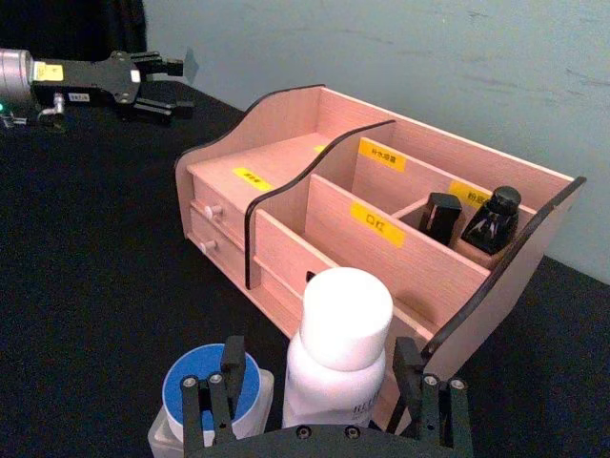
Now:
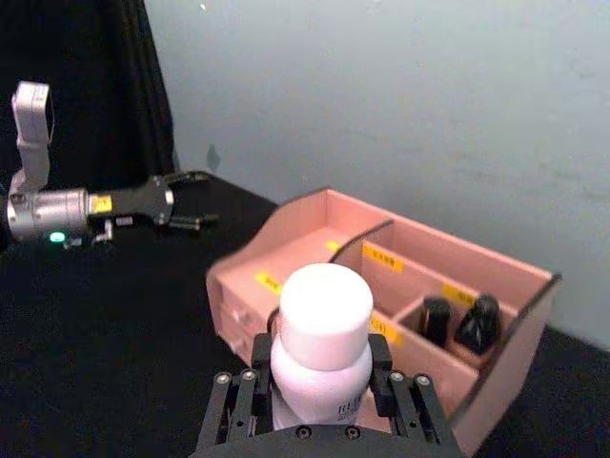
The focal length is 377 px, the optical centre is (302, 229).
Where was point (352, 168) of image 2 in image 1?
[347, 75]
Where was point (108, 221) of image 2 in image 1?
[58, 95]
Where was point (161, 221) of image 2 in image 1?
[124, 101]
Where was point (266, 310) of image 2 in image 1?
[244, 203]
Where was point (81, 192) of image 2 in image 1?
[22, 53]
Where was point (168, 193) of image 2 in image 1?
[134, 71]
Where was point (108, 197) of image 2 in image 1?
[58, 66]
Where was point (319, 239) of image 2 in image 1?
[308, 141]
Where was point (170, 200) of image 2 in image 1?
[136, 80]
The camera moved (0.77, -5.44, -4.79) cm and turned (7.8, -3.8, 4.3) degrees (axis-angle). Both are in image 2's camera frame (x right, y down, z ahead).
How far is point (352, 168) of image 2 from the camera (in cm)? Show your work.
Same point in image 1: (347, 75)
Lens distortion: small
Without the rotation = (347, 75) rotated by (-7.8, 3.8, -4.3) degrees = (361, 127)
Shift in y = 127 - 168 = -41 px
Pixels from centre = 127 - 229 = -102 px
Depth = (focal length * move down - pixels from centre * move ahead) / shift = (377 * (-5.44) - (-102) * (-4.79)) / (-41) = (-2050.88 - 488.58) / (-41) = -2539.46 / (-41) = 61.9 cm
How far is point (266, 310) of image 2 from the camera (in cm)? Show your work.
Same point in image 1: (244, 203)
Lens distortion: small
Without the rotation = (244, 203) rotated by (-7.8, 3.8, -4.3) degrees = (270, 258)
Shift in y = 258 - 310 = -52 px
Pixels from centre = 258 - 229 = 29 px
Depth = (focal length * move down - pixels from centre * move ahead) / shift = (377 * (-5.44) - 29 * (-4.79)) / (-52) = (-2050.88 - (-138.91)) / (-52) = -1911.97 / (-52) = 36.8 cm
